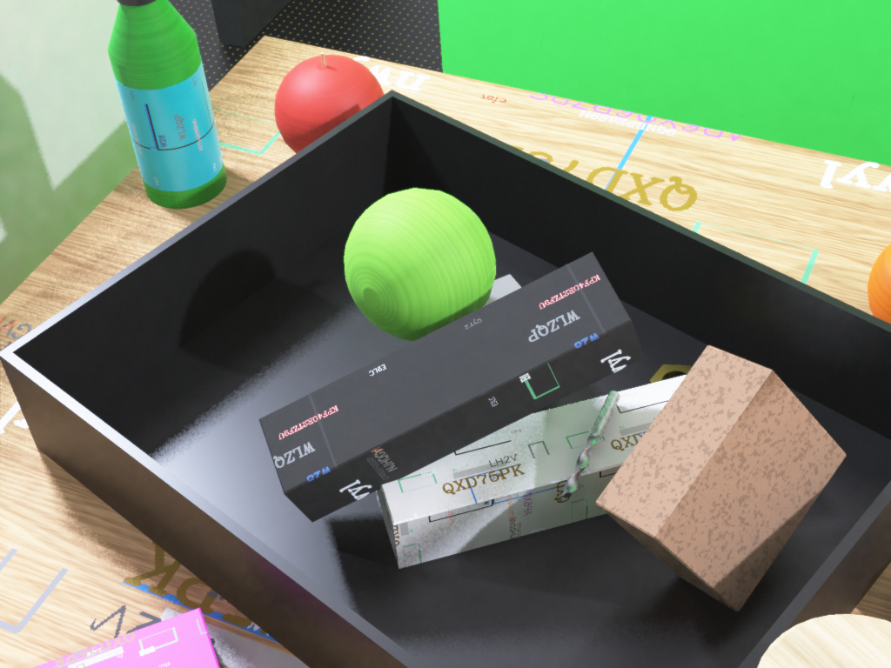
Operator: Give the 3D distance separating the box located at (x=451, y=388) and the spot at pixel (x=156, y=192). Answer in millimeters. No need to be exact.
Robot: 340
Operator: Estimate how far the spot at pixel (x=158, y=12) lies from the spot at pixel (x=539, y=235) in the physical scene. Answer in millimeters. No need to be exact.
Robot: 268
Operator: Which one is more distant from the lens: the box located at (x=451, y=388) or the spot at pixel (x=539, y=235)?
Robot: spot at pixel (x=539, y=235)
